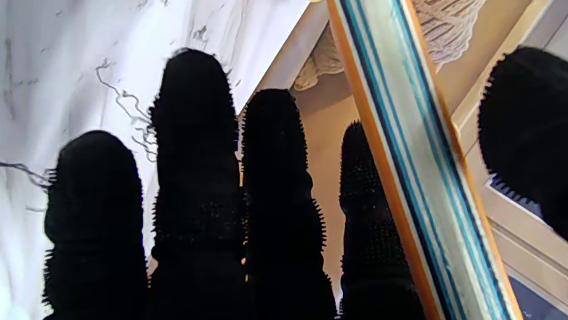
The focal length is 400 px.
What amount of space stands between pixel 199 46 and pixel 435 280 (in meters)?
0.241

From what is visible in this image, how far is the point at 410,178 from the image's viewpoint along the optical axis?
8.1 centimetres

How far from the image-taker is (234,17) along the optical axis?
0.297 meters

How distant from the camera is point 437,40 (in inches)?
18.21

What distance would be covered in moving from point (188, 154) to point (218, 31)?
0.726 feet

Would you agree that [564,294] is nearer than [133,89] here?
No

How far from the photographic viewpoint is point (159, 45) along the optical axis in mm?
242

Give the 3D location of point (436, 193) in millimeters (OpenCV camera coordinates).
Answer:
(32, 7, 82)

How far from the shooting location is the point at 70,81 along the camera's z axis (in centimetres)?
20.1

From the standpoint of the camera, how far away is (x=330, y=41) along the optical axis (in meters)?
0.504

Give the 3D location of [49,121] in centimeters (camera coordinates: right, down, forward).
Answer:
(-12.1, -2.0, 20.5)

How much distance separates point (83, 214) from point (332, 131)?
439 mm

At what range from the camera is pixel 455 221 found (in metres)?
0.083

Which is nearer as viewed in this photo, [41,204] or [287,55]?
[41,204]

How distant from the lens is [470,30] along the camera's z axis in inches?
17.72

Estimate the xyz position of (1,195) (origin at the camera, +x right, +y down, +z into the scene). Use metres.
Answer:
(-0.147, 0.018, 0.208)

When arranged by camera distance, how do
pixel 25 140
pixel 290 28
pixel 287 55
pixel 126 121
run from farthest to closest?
pixel 287 55
pixel 290 28
pixel 126 121
pixel 25 140

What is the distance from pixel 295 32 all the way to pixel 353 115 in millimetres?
126

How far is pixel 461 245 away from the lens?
83mm

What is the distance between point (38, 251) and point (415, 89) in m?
0.271

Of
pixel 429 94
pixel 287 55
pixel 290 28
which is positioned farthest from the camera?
pixel 287 55

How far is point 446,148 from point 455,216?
1.4cm

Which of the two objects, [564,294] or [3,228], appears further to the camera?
[564,294]
